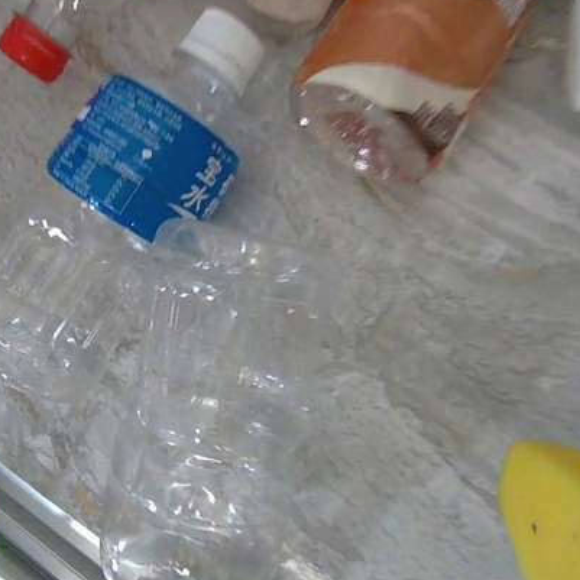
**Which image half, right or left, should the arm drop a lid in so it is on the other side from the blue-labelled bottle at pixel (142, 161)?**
Right.

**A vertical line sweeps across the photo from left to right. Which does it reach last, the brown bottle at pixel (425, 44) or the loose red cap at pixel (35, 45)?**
The brown bottle.

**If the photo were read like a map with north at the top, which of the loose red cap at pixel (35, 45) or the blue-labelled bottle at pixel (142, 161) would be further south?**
The blue-labelled bottle.

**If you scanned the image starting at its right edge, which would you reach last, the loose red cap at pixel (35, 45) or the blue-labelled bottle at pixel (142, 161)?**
The loose red cap.

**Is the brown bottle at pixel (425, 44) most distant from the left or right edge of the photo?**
Left.

